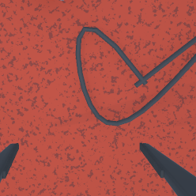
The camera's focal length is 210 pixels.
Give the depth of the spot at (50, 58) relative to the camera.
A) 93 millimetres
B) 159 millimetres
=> B
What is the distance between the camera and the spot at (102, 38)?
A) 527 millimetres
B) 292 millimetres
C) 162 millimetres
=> C
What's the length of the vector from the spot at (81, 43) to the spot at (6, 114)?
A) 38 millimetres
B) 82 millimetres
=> B
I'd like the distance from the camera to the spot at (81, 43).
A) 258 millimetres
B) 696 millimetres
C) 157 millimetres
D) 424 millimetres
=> C
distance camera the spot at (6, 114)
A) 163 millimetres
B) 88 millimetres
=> A
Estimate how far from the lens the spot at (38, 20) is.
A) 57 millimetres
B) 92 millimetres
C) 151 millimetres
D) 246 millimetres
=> C
